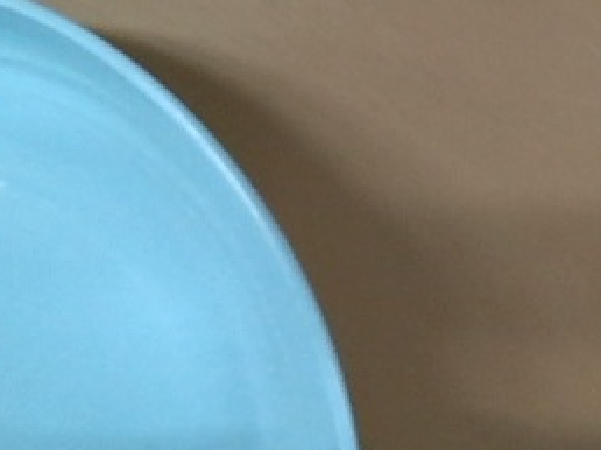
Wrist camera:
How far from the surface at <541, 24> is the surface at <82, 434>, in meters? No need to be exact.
0.14 meters
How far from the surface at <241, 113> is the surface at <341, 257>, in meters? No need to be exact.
0.04 meters
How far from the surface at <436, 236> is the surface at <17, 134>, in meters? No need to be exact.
0.09 meters
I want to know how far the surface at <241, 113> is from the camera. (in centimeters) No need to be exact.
20 centimeters
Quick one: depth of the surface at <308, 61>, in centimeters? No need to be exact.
20 centimeters
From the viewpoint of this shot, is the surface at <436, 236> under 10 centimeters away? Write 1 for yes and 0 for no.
0
